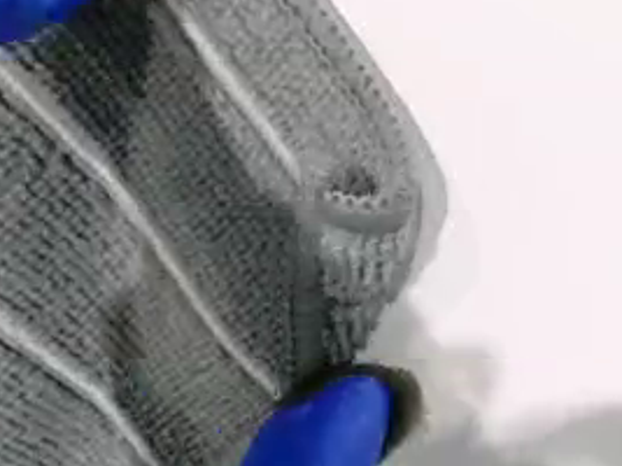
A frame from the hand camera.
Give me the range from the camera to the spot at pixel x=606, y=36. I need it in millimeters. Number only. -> 136
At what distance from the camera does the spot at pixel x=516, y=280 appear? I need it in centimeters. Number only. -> 14.9
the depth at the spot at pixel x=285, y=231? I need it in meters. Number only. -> 0.148
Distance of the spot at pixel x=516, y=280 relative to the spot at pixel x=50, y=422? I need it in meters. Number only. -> 0.075
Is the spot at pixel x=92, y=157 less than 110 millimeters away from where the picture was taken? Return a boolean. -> false
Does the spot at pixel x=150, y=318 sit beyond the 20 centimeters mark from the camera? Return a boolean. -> false
